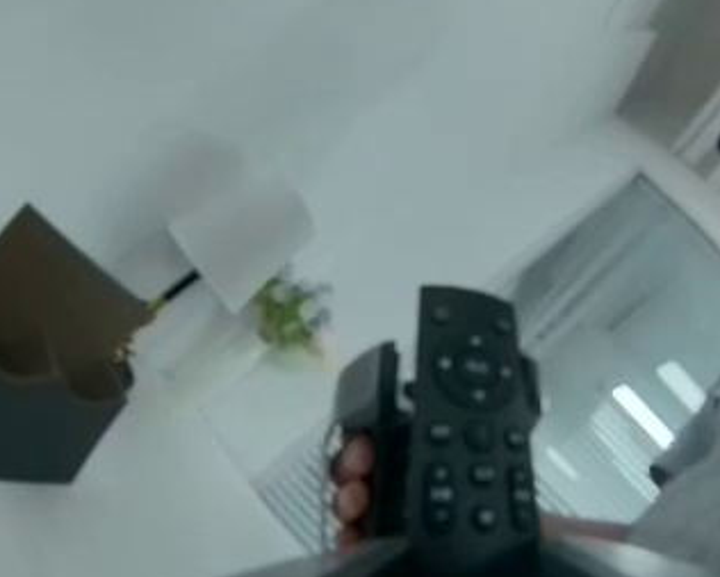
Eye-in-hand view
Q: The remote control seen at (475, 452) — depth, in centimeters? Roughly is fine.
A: 9
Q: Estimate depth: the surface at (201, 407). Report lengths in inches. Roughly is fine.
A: 27
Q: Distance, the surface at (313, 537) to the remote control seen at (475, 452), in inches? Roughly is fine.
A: 29
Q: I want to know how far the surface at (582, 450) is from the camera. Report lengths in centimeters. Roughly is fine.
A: 194
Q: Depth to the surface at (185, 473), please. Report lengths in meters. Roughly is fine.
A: 0.48
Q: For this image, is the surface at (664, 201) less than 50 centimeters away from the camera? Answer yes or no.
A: no
